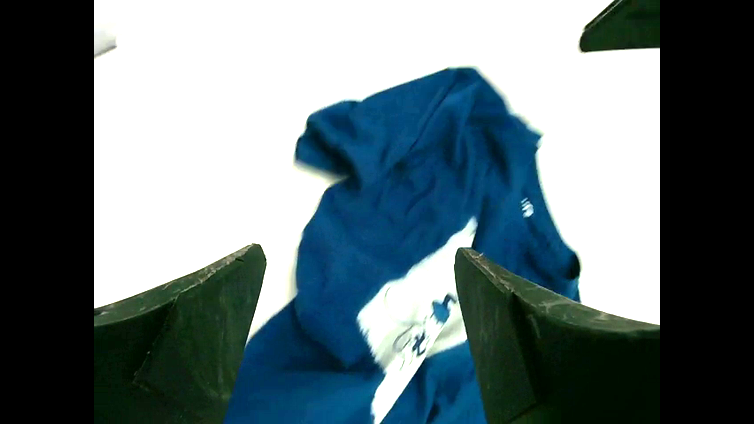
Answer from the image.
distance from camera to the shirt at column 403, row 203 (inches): 14.4
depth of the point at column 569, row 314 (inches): 3.0
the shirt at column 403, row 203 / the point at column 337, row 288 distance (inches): 4.4
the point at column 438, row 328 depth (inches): 13.8
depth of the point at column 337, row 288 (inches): 13.0
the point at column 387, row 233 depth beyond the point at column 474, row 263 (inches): 9.2
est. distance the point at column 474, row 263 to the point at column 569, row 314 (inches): 1.8
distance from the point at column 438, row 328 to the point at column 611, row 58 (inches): 17.7
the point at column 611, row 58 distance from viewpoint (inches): 19.0
